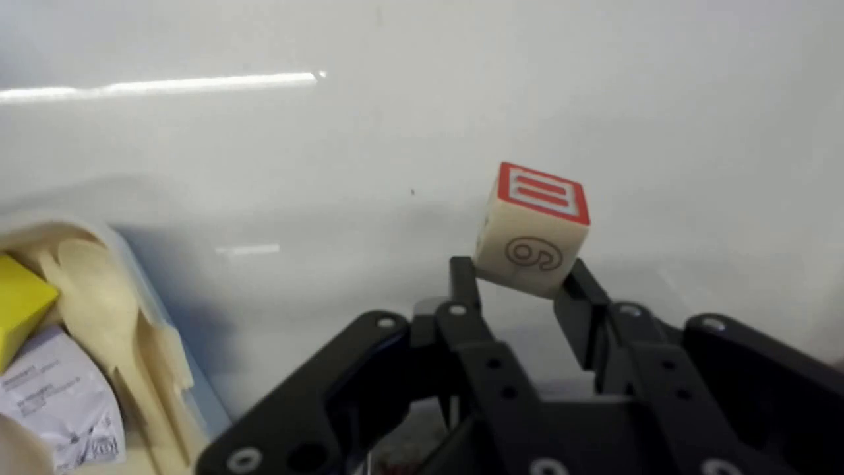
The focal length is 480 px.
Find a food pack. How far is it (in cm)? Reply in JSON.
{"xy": [66, 405], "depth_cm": 24.5}
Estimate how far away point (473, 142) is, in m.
0.215
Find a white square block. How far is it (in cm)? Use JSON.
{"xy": [533, 231], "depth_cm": 14.5}
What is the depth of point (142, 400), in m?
0.247
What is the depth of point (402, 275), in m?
0.241
